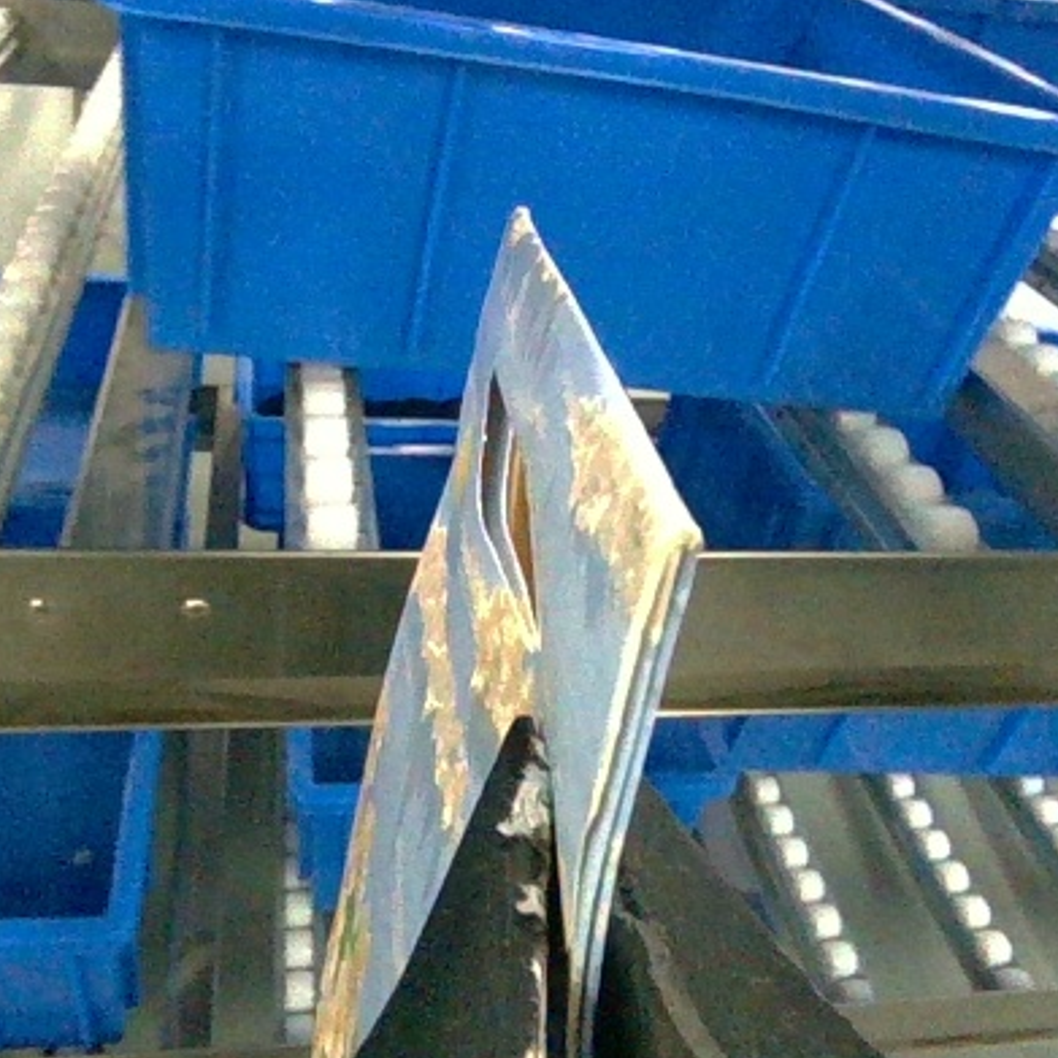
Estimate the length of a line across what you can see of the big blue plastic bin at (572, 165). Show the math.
Actual size ≈ 44.0 cm
Edges: (129, 102), (1039, 232)
Apparent size = √((1039 − 129)² + (232 − 102)²) = 919 px
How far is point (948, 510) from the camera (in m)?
0.56
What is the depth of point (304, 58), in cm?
45.0
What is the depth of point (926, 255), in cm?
54.3
